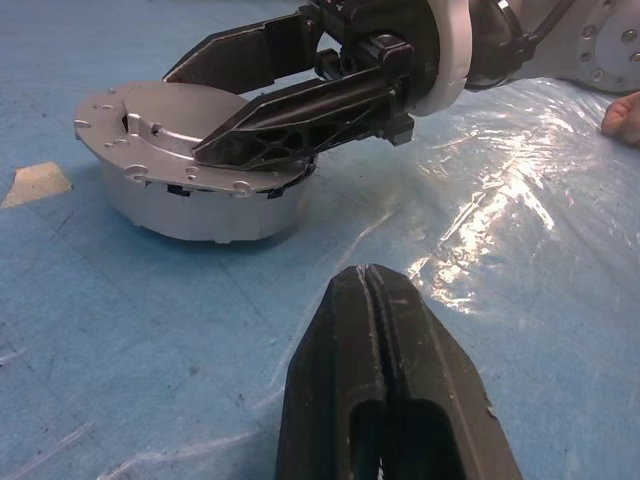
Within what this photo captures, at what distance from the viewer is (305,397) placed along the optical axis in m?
0.06

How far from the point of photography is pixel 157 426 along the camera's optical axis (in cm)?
11.0

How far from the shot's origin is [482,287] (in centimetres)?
19.9

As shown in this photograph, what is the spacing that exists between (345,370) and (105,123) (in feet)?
0.43

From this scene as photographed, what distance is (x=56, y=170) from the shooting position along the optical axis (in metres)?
0.18

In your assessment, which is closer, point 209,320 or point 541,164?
point 209,320

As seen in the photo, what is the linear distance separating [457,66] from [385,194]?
100 millimetres

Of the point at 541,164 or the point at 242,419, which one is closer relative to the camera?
the point at 242,419

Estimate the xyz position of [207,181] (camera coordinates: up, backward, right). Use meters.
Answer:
(0.020, -0.133, -0.038)

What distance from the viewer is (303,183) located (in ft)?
0.52

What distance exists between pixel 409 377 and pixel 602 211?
12.83 inches

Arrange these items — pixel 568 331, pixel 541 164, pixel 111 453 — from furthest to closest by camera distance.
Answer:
pixel 541 164, pixel 568 331, pixel 111 453

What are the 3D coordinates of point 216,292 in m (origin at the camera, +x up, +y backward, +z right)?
(-0.020, -0.151, -0.040)

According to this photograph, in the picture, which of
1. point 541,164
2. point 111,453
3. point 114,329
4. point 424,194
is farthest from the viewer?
point 541,164

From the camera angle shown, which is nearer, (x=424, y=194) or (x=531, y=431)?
(x=531, y=431)

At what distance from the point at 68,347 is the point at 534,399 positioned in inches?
6.60

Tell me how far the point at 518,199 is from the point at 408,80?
0.564ft

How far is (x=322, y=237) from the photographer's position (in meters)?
0.20

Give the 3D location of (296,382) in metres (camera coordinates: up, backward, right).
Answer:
(-0.024, -0.066, -0.004)

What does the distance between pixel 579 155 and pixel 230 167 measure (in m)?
0.40

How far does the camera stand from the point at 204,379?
12.4 centimetres

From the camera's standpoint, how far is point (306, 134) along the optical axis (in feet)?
0.45

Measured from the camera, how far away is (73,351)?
0.12 metres
